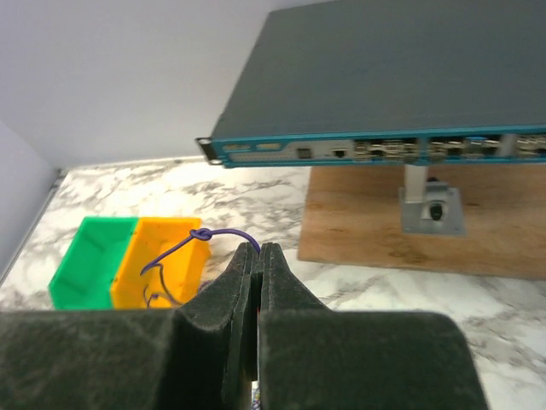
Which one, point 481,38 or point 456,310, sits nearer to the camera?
point 481,38

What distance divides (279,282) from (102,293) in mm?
627

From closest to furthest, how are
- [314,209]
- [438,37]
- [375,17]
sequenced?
[438,37], [375,17], [314,209]

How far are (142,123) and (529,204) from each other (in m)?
0.761

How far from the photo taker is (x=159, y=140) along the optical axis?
0.772 metres

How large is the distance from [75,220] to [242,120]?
1.888ft

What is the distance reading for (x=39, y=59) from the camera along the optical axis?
63.0 cm

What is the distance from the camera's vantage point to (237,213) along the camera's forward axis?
2.198ft

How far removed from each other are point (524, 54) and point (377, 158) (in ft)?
0.549

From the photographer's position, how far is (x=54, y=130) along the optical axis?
0.779m

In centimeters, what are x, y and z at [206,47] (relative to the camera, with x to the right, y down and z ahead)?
(-12.0, -27.5, 57.6)

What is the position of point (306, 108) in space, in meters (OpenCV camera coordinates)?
(0.032, -0.102, 0.345)

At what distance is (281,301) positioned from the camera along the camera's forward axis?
0.082 metres

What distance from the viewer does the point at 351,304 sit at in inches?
20.64

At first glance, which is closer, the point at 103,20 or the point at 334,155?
the point at 334,155

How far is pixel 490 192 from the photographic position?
577mm

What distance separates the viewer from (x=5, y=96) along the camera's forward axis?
2.329 ft

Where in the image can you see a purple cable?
(201, 234)
